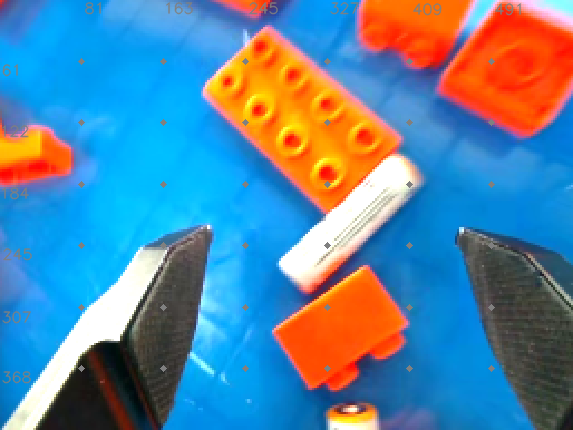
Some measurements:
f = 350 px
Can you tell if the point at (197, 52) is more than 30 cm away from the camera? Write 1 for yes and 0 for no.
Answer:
0
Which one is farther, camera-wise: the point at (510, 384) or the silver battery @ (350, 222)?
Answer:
silver battery @ (350, 222)
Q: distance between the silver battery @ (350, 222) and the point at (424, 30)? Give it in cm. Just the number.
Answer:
6.9
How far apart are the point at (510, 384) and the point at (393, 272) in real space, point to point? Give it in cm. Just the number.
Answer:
4.9
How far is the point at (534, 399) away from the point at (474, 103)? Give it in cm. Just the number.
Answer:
9.2
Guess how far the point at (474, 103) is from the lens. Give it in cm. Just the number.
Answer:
12.0
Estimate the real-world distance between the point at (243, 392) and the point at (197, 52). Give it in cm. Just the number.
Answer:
13.3
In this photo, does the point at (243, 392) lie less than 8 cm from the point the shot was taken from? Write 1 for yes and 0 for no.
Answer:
0
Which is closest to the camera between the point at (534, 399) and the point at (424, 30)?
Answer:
point at (534, 399)
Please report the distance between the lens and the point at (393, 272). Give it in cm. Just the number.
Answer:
12.1
